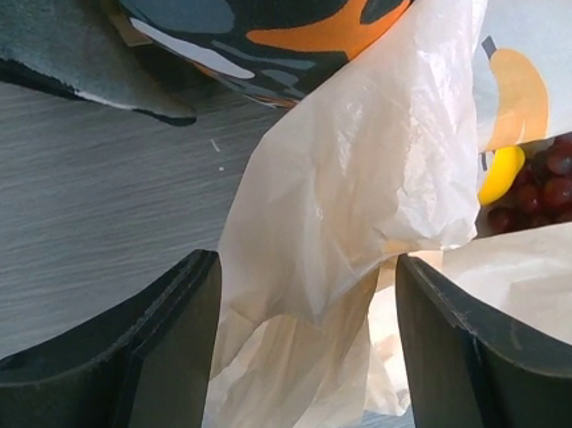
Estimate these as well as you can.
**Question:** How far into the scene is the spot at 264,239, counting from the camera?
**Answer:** 151mm

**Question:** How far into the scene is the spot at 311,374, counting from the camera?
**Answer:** 156mm

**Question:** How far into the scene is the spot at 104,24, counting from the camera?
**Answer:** 192mm

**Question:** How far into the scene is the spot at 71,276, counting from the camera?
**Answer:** 374mm

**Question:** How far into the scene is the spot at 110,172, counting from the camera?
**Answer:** 378mm

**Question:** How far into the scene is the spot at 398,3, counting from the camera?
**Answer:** 109mm

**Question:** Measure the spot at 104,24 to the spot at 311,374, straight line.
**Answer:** 143mm

